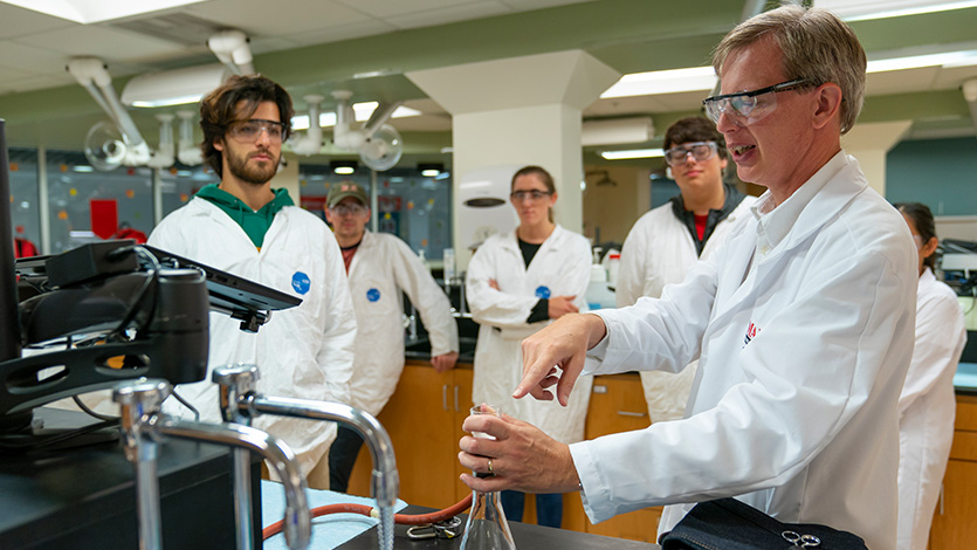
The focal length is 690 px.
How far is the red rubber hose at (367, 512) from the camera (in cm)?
108.6
